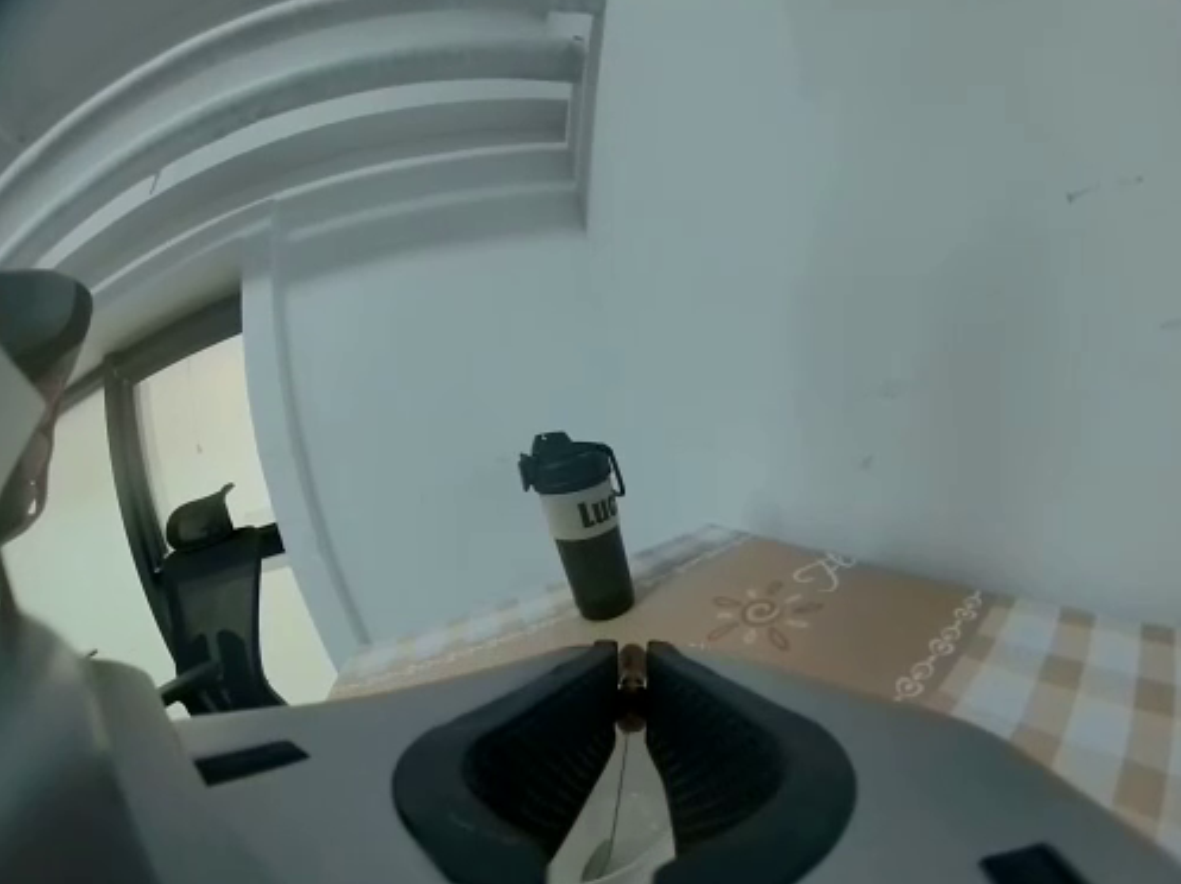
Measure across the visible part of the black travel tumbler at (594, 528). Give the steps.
Real span ≈ 21.9 cm
Edges: (551, 431), (629, 607)
Span in pixels = √((629 - 551)² + (607 - 431)²) = 193 px
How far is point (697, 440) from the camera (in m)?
0.723
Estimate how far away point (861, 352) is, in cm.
34.7
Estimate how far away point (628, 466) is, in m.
1.158
